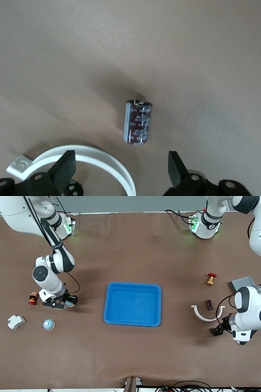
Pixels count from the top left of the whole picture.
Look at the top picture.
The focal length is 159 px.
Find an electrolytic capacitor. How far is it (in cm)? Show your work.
Location: (138, 121)
Endpoints: (135, 145), (139, 99)
Span in the image = sqrt((139 - 135)**2 + (145 - 99)**2) = 46 px
Physical span ~ 5.3 cm
Depth = focal length * physical span / span in the image = 159 * 5.3 / 46 = 18.3 cm
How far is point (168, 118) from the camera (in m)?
0.201
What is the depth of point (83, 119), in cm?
20.2
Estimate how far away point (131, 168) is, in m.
0.219
